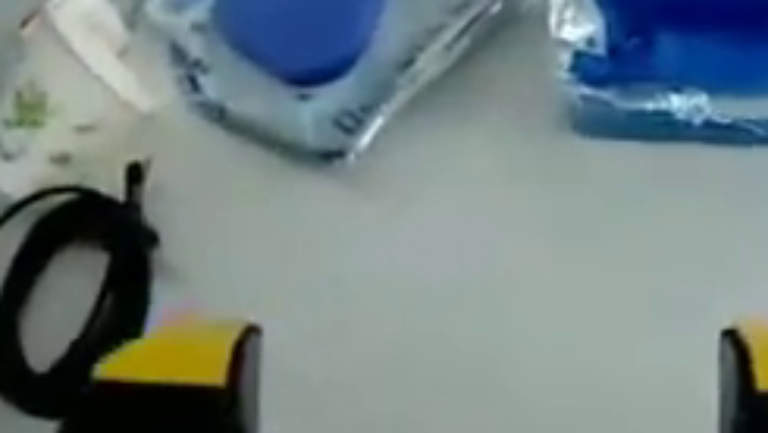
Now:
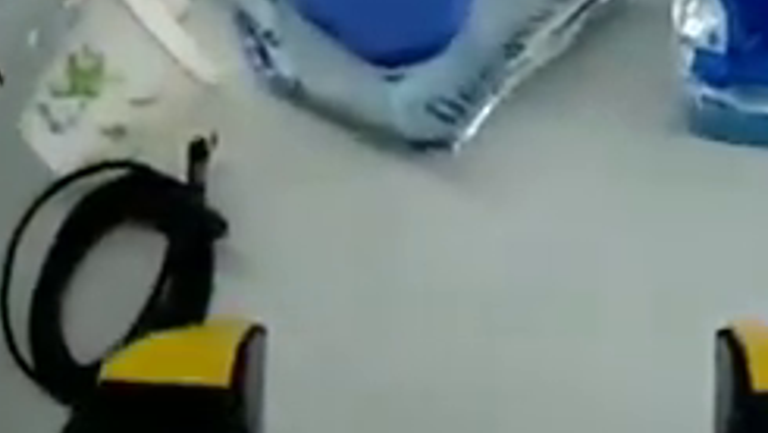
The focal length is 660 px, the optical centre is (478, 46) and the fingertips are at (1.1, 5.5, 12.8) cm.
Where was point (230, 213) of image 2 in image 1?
[163, 229]
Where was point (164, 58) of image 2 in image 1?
[103, 91]
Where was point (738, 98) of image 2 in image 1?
[616, 96]
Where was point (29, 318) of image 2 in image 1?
out of view
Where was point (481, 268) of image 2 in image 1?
[381, 266]
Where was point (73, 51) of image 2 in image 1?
[20, 86]
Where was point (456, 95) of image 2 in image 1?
[357, 109]
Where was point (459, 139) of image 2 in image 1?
[354, 148]
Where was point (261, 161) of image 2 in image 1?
[192, 180]
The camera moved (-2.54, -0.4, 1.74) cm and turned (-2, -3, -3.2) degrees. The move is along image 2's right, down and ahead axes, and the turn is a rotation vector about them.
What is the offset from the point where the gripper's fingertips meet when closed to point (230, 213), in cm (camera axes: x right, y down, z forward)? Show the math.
Match in image 1: (163, 229)
Lens distortion: too large to triangulate
Estimated depth ≈ 23.7 cm
Right of the camera ≈ -9.6 cm
Down from the camera ≈ 6.5 cm
From the fingertips = (right, down, depth) - fingertips = (-9.6, 6.5, 23.7) - (1.1, 5.5, 12.8) = (-10.7, 1.0, 10.9) cm
If I closed now, would that point be between the fingertips? no
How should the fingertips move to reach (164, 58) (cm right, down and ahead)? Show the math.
Match in image 1: (103, 91)
Lens distortion: too large to triangulate
Estimated depth ≈ 25.2 cm
Right of the camera ≈ -13.1 cm
Down from the camera ≈ 0.5 cm
From the fingertips = (right, down, depth) - fingertips = (-13.1, 0.5, 25.2) - (1.1, 5.5, 12.8) = (-14.2, -5.0, 12.4) cm
If I closed now, would that point be between the fingertips? no
